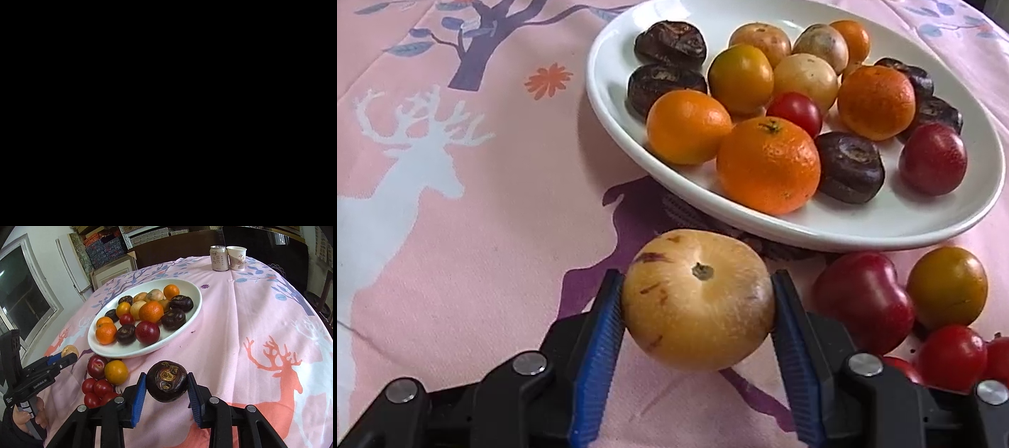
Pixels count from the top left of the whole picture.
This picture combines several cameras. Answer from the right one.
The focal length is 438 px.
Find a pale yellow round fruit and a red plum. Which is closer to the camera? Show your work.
Pale yellow round fruit: pixel (699, 304), depth ~ 10.2 cm
Red plum: pixel (865, 300), depth ~ 13.9 cm
Comparison: 10.2 < 13.9
Closer to the camera: pale yellow round fruit
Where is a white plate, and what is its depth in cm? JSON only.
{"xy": [844, 236], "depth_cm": 15.4}
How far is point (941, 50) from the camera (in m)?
0.395
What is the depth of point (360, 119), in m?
0.212
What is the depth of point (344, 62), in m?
0.259
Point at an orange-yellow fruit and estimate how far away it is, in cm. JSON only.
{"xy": [948, 287], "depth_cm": 14.9}
